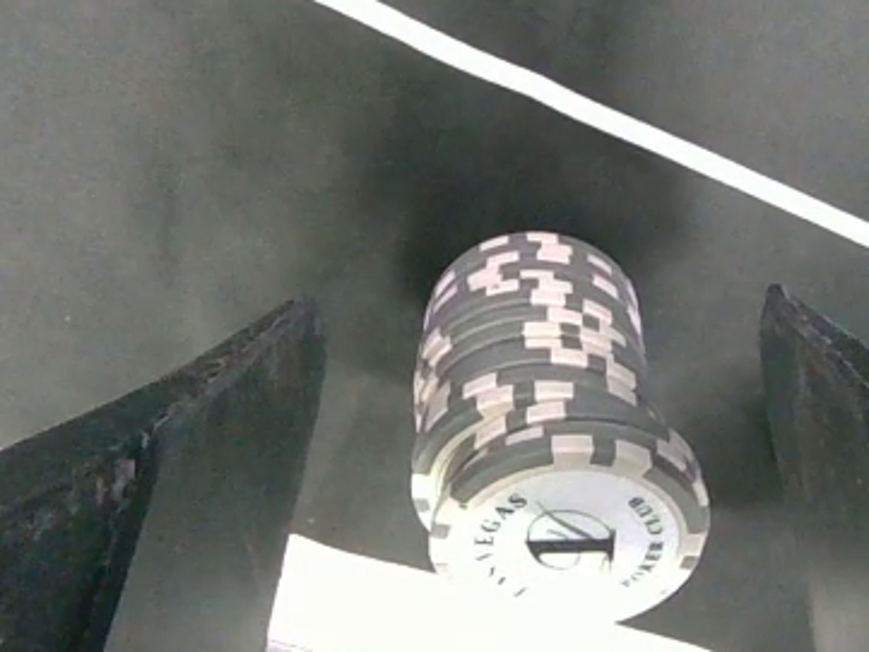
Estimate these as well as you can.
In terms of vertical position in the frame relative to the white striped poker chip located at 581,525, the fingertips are further up.
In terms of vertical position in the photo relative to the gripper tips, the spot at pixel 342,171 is further up.
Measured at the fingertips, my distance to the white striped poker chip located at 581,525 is 32 mm.
